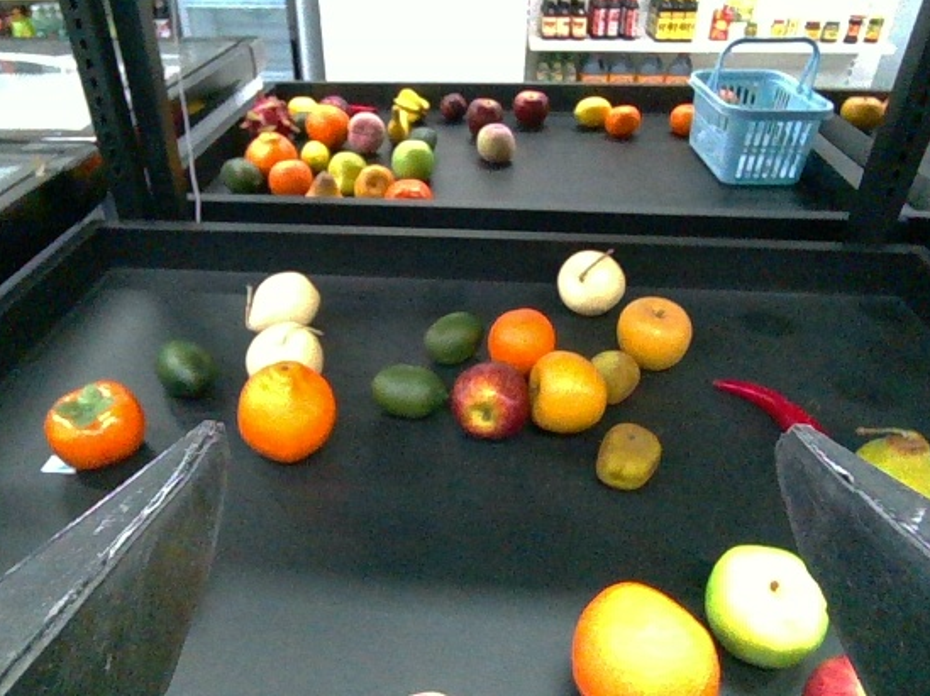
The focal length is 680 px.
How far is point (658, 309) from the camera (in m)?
0.81
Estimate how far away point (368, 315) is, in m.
0.91
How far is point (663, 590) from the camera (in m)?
0.55
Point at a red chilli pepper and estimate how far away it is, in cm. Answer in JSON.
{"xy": [771, 400], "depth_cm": 73.0}
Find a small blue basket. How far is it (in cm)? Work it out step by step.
Position in the image: (752, 138)
Opposite edges: (695, 111), (832, 111)
Size in the image = 832 − 695 = 137 px
Real size ≈ 27.3 cm
Distance = focal length × real size ÷ size in the image = 680 × 27.3 ÷ 137 = 135.5 cm
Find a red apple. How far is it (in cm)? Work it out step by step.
Position in the image: (488, 395)
Opposite edges: (451, 400), (529, 400)
Size in the image = 529 − 451 = 78 px
Real size ≈ 7.9 cm
Distance = focal length × real size ÷ size in the image = 680 × 7.9 ÷ 78 = 68.9 cm
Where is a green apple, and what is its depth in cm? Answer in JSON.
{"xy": [768, 618], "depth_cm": 47.5}
